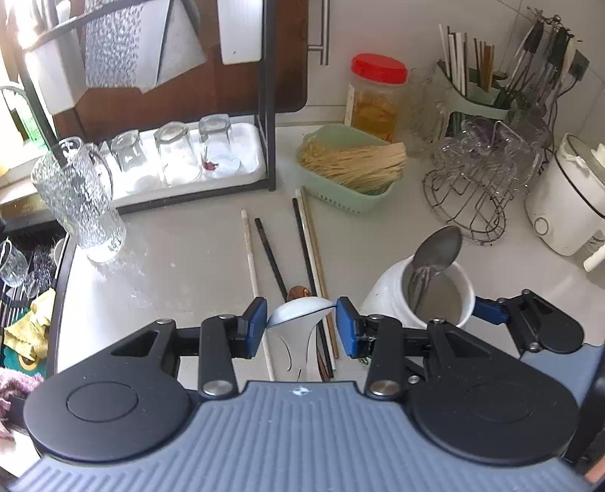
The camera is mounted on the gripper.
- The point at <157, 313> closer than 20 centimeters to the lens? True or false?
= false
- The point at <466, 264> closer than 80 centimeters to the lens? True or false?
= true
- The point at <430, 148> closer than 67 centimeters to the lens? True or false?
= true
- The point at <240, 336> closer than 4 centimeters to the lens? True or false?
= false
- The point at <475, 58> closer than 19 centimeters to the lens? True or false?
= false
- The point at <235, 260> closer than 80 centimeters to the lens? True or false?
= true
